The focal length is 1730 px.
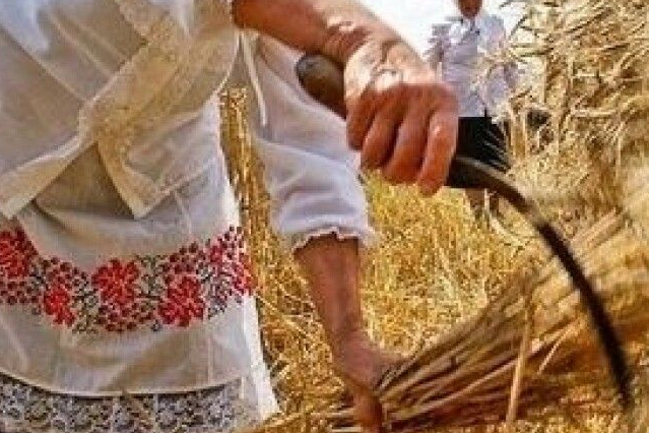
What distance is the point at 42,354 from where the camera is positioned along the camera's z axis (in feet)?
7.81

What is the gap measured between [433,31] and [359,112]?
24.5 feet

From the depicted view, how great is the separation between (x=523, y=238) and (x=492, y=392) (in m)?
1.52

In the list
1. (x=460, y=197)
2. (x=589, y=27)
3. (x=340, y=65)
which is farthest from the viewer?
(x=460, y=197)

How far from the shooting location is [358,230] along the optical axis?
227 cm

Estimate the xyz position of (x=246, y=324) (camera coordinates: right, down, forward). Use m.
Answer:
(-0.11, 0.15, 2.49)

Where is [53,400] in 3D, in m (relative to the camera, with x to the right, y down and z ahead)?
(-0.36, 0.25, 2.39)

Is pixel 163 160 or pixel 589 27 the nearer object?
pixel 163 160

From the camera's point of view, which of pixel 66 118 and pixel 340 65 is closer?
pixel 340 65

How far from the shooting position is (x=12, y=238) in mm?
2360

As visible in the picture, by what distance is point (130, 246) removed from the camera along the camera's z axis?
2.31 meters

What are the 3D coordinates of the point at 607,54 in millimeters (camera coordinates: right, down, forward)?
(576, -330, 3475)

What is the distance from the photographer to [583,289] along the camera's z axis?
1604 mm

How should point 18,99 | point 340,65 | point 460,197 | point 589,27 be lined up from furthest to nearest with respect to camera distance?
point 460,197
point 589,27
point 18,99
point 340,65

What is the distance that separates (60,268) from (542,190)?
0.68m

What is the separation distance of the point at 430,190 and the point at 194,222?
3.28ft

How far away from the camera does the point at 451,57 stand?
862 centimetres

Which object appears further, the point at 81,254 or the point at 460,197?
the point at 460,197

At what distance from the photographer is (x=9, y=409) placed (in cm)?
241

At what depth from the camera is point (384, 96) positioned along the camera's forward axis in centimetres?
138

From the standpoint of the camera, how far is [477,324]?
1816 mm

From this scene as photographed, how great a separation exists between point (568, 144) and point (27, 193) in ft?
4.76

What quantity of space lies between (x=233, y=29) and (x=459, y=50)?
22.6 ft
